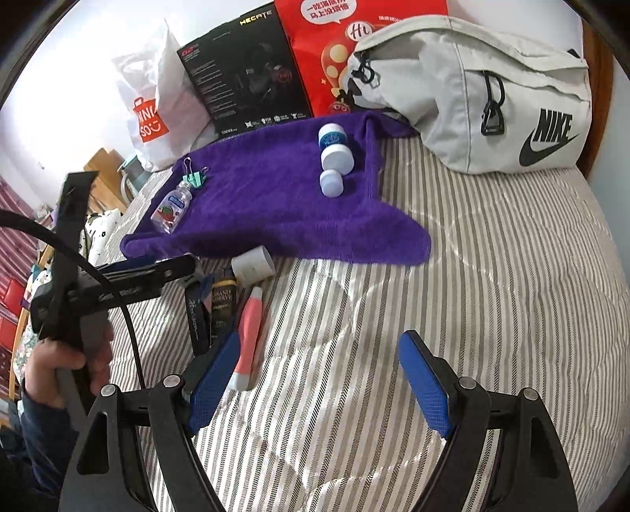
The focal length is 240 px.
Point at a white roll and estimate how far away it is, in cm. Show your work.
Position in the image: (254, 266)
Endpoints: (246, 252), (260, 282)
Apparent size = √((260 - 246)² + (282 - 252)²) = 33 px
Real size ≈ 2.9 cm
Distance = focal length × real size / apparent size = 240 × 2.9 / 33 = 21.1 cm
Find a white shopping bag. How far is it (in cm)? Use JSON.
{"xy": [158, 114], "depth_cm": 31.2}
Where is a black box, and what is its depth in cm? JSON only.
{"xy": [244, 75], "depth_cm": 30.1}
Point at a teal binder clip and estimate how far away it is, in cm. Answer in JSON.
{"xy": [196, 179], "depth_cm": 33.4}
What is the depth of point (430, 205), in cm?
21.8
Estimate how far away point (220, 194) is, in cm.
30.9
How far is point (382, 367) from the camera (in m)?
0.157
